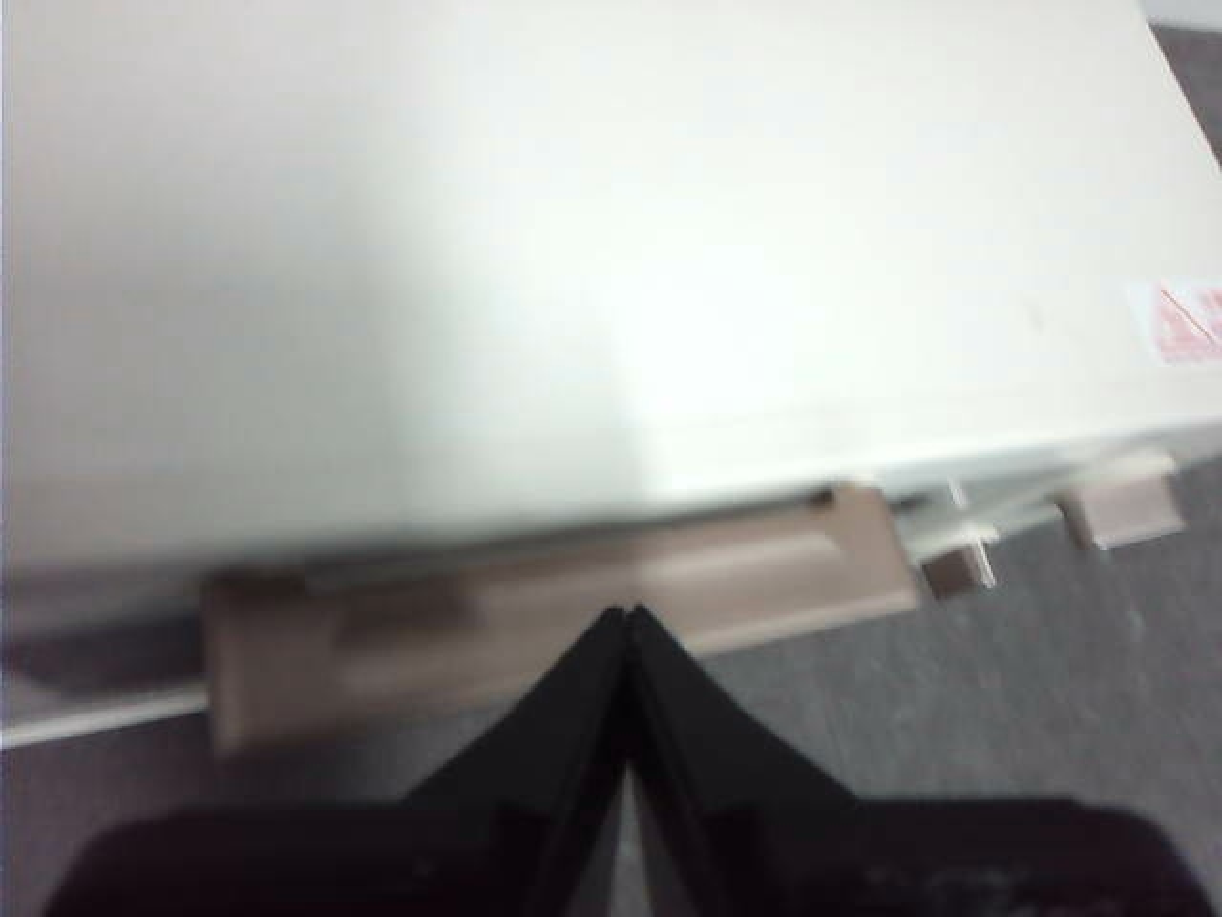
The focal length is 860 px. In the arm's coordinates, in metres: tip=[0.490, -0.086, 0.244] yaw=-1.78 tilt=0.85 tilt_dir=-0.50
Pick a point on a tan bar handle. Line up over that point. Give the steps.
Tan bar handle: at (556, 619)
Where the gripper would land: (588, 697)
Error right in the image: about -0.003 m
Error up in the image: about 0.016 m
Image right, in the arm's axes = (cos(yaw), sin(yaw)) = (cos(-1.78), sin(-1.78)) = (-0.208, -0.978)
Image up, in the arm's axes = (-sin(yaw), cos(yaw)) = (0.978, -0.208)
Move = error right * image right + error up * image up = -0.003 * (-0.208, -0.978) + 0.016 * (0.978, -0.208) = (0.016, 0.000) m
Goal = tip + move = (0.490, -0.086) + (0.016, 0.000) = (0.506, -0.086) m
Length of the move = sqrt(0.016^2 + 0.000^2) = 0.016 m
Lined up before the move (within 0.02 m)? 0.016 < 0.02, so yes
